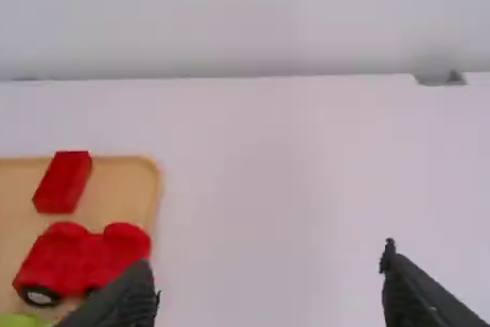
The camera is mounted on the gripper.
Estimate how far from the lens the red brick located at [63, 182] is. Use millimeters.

382

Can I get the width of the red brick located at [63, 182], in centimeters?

3.8

